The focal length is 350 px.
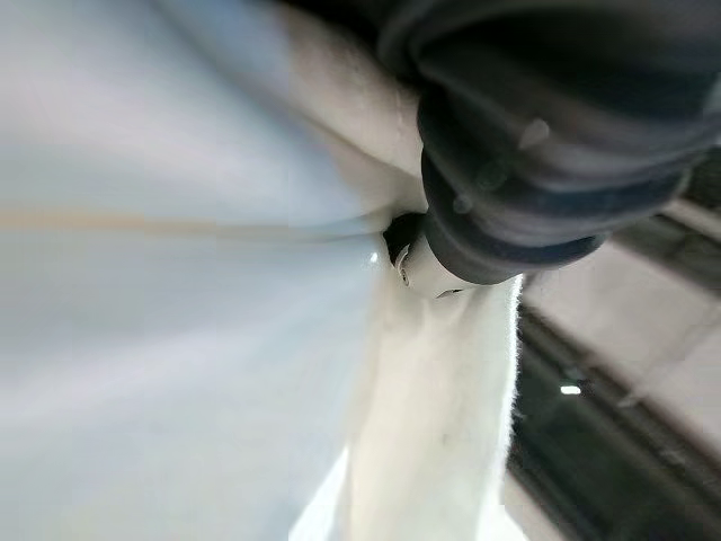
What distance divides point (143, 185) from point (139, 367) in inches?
1.36

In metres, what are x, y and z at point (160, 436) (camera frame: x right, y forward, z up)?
(-0.041, 0.070, -0.029)

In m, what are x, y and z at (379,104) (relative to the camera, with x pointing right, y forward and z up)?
(0.002, 0.066, 0.035)

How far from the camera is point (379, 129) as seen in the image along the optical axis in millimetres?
69

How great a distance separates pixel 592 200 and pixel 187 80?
65 mm

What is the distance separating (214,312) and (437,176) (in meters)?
0.054

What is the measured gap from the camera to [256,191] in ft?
0.242

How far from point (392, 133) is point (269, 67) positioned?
0.081 ft

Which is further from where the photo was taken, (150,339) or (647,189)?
(150,339)

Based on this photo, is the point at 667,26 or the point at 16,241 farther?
the point at 16,241

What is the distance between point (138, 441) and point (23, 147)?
2.07 inches

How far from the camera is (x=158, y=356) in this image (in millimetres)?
71

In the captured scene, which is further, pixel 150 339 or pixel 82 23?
pixel 150 339

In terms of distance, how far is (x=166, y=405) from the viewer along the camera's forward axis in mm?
71

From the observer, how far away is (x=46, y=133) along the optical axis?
5.2cm

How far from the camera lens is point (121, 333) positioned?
0.067 m

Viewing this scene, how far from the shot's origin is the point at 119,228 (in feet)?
0.225

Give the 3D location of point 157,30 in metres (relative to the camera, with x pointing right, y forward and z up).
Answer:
(-0.031, 0.051, 0.038)

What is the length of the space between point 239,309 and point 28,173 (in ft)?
0.135

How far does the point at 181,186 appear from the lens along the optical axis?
67mm

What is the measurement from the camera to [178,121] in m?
0.059
